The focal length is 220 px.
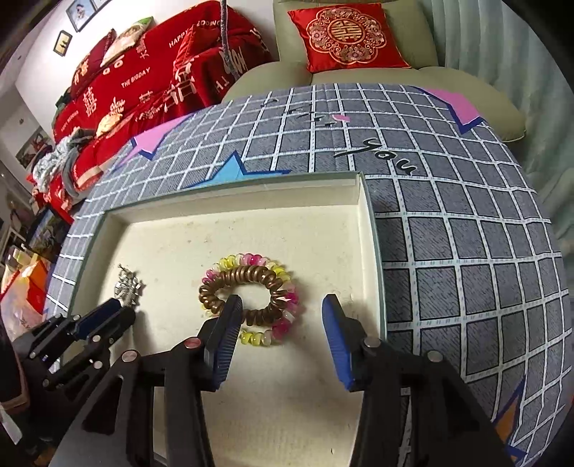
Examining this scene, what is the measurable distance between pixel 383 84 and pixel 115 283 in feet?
1.609

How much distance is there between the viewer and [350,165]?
0.194 m

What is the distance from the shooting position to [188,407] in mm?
46

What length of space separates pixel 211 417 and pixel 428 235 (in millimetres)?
207

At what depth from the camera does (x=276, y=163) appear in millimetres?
218

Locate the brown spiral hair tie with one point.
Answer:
[244,284]

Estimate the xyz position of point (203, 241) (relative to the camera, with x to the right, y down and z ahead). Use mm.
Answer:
(-67, -3, 184)

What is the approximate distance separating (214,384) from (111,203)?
1.179ft

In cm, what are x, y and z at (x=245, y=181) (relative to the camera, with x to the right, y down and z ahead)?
(-2.8, -5.0, 16.6)

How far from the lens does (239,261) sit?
158 millimetres

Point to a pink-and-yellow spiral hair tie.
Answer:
[277, 325]

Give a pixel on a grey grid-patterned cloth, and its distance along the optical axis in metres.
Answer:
(448, 234), 0.138 metres

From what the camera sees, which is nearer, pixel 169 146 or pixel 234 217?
pixel 234 217

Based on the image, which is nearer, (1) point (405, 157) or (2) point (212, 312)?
(2) point (212, 312)

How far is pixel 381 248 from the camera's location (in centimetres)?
14.8

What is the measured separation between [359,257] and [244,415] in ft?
0.436

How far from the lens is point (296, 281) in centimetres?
14.9

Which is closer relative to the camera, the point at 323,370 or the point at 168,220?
the point at 323,370

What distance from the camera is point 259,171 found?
8.58 inches

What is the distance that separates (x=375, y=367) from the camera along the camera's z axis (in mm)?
62
